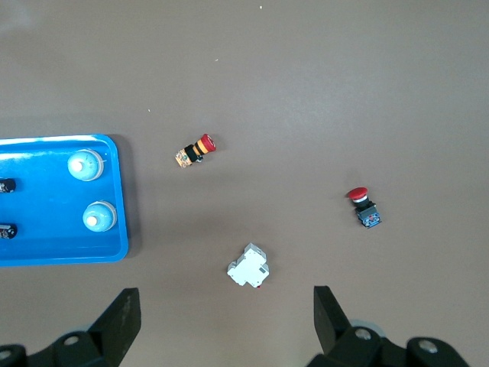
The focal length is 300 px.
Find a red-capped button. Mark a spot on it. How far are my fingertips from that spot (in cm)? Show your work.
Where the fingertips would meet: at (226, 292), depth ≈ 16.4 cm
Red-capped button: at (359, 193), depth ≈ 57.8 cm
Ahead = object depth − fingertip depth = 57.8 − 16.4 = 41.4 cm
Right of the fingertips ≈ 23.3 cm
Down from the fingertips ≈ -4.3 cm
Distance = √(ahead² + right² + down²) = √(41.4² + 23.3² + (-4.3)²) = 47.7 cm
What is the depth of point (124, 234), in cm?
60.1
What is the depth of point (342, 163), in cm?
59.7
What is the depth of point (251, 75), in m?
0.57
